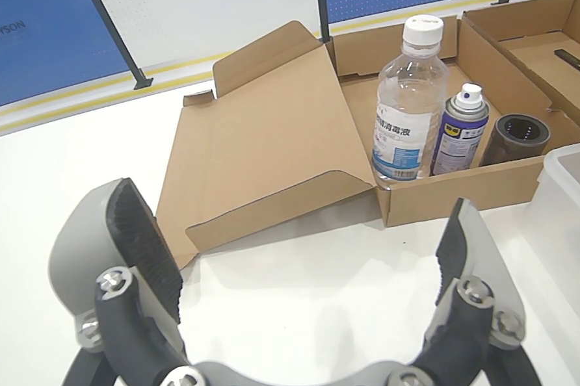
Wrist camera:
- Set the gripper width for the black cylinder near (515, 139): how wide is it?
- About 2.2 in across.
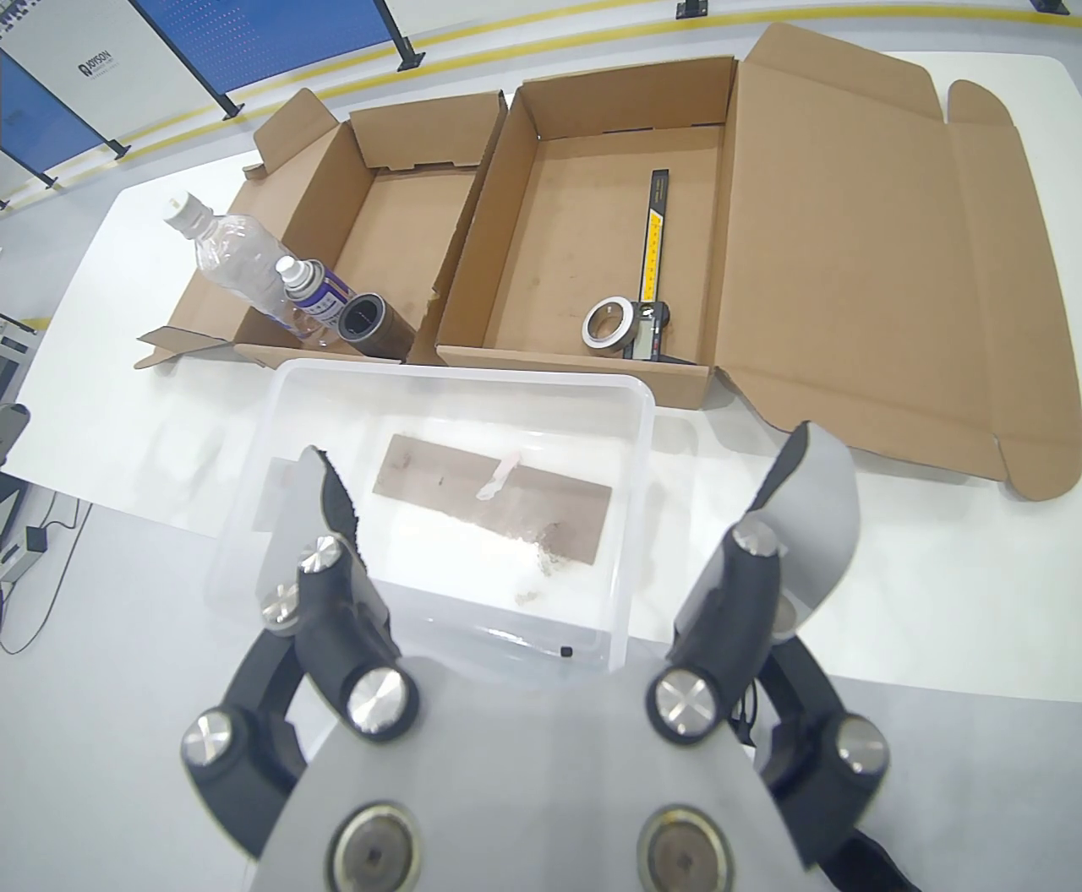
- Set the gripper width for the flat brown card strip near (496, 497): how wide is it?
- About 2.3 in across.
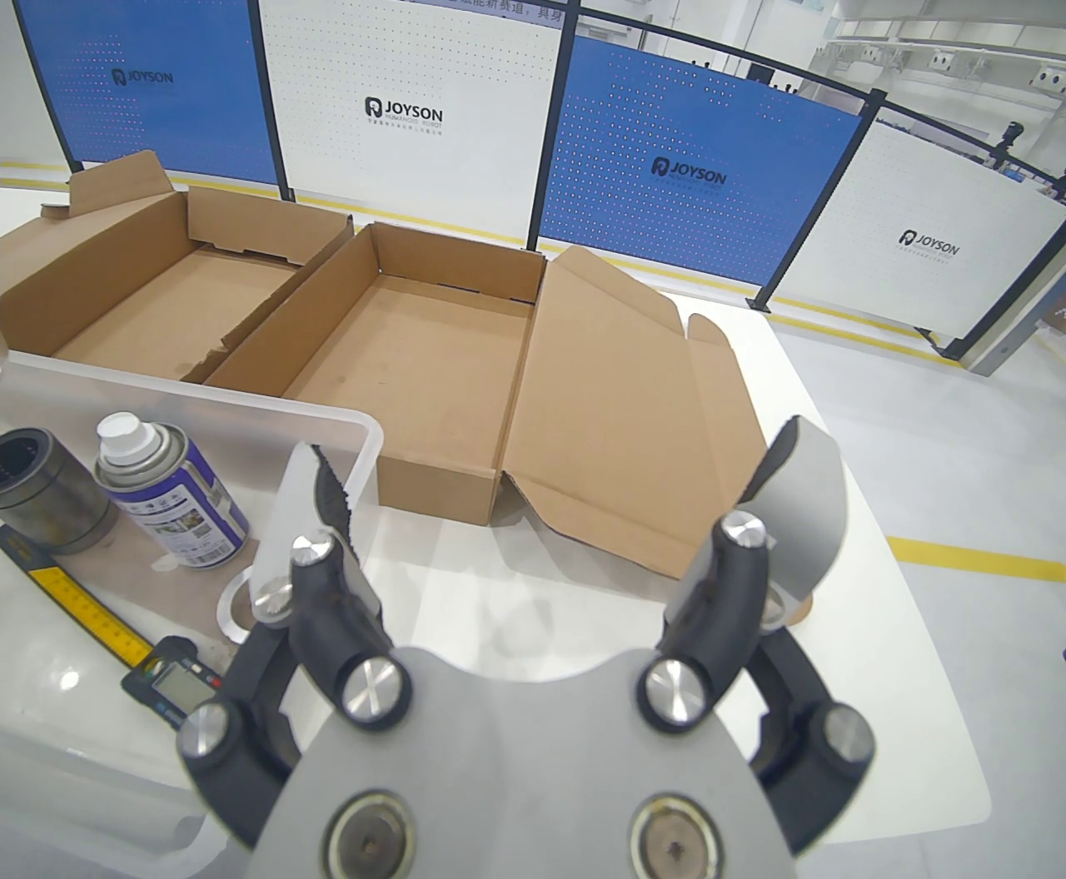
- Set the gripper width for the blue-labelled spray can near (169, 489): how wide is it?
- About 1.8 in across.
